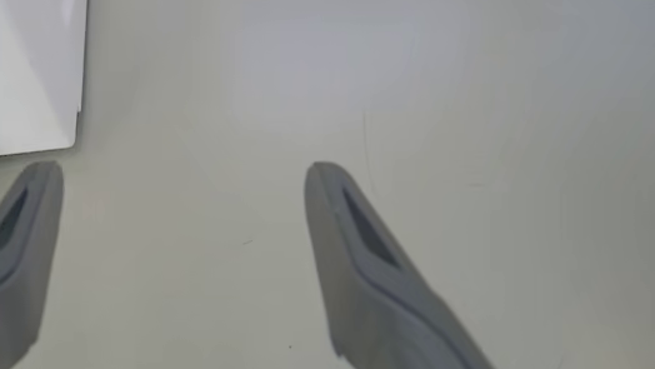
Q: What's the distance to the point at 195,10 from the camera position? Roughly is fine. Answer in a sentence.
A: The z-distance from the camera to the point at 195,10 is 55 centimeters.
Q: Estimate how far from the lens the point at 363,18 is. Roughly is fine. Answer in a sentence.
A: The point at 363,18 lies at roughly 55 centimeters from the camera.
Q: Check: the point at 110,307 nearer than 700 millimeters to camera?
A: yes
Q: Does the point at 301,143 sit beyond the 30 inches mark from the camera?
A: no
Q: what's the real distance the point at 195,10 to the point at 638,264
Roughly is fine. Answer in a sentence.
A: A string stretched from the point at 195,10 to the point at 638,264 would measure 38 centimeters.
